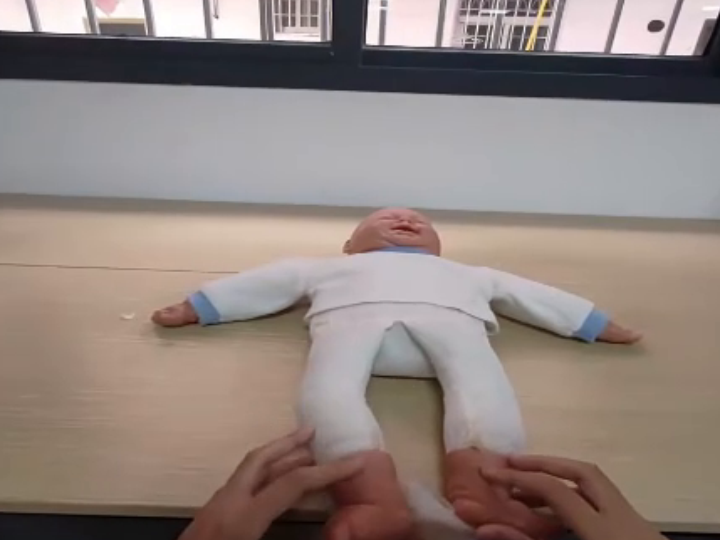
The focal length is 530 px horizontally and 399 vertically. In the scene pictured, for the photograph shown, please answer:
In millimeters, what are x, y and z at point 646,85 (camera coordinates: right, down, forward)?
(516, -440, 933)

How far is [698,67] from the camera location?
919 millimetres

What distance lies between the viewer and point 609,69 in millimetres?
931

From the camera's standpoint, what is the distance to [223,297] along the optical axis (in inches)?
21.33

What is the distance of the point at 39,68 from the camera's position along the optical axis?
0.884 meters

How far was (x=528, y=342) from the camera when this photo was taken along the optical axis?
54.2 centimetres

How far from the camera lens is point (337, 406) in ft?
1.206

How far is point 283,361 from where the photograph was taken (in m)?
0.516

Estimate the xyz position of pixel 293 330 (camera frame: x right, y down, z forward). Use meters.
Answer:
(-0.071, 0.084, 0.569)

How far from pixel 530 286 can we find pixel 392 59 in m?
0.644

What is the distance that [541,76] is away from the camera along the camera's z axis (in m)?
0.937

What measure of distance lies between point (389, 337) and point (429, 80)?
0.706m

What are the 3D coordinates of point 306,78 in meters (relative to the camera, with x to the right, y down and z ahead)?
(-0.089, -0.422, 0.857)

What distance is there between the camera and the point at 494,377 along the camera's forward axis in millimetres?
405
